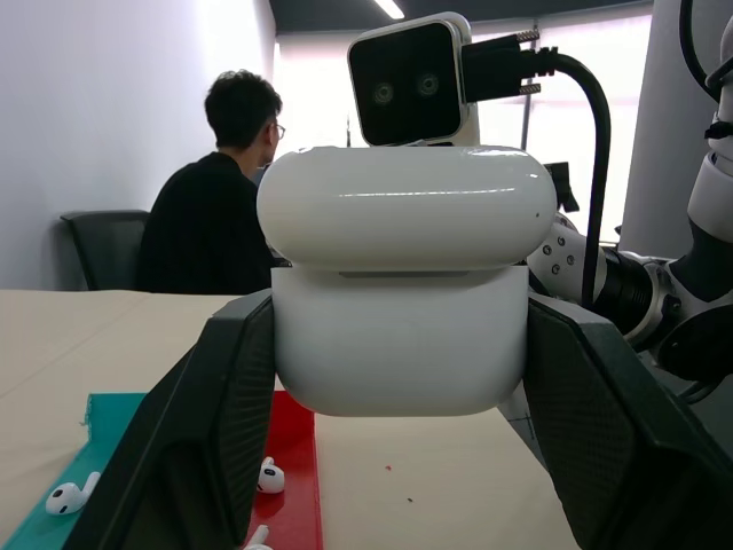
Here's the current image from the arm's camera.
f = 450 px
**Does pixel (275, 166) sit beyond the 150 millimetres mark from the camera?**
nope

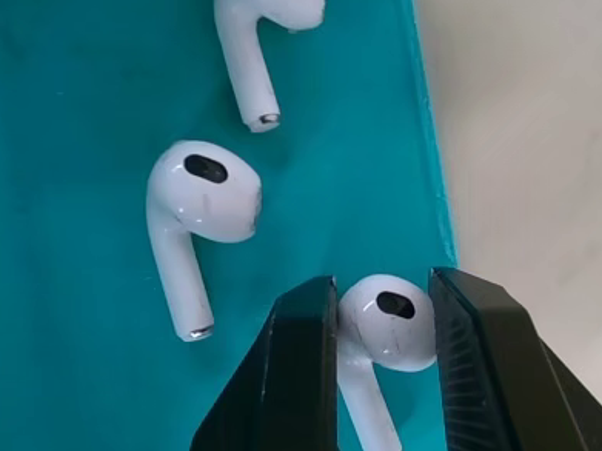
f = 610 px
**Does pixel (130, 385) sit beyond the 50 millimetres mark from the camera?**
yep

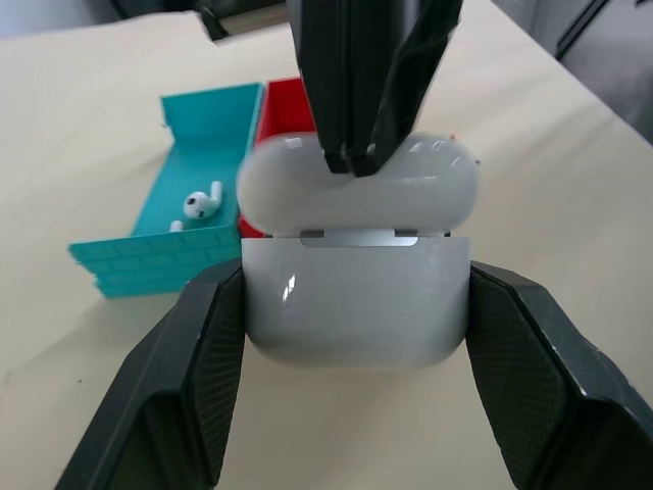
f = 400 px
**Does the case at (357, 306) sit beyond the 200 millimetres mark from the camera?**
nope

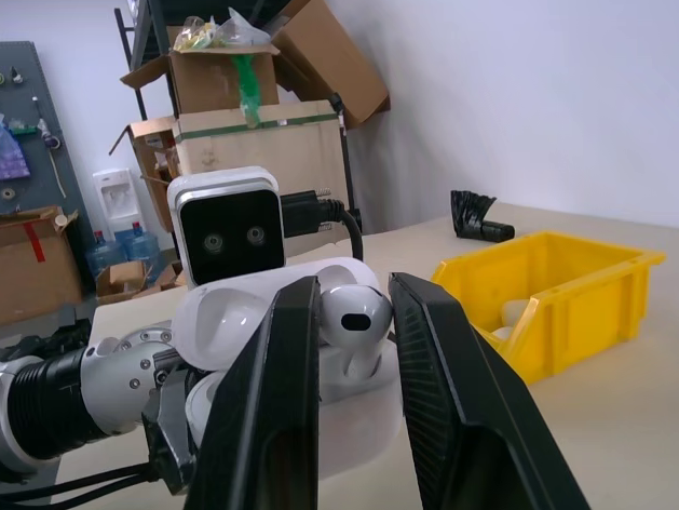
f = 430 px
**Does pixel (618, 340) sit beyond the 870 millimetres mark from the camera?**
nope

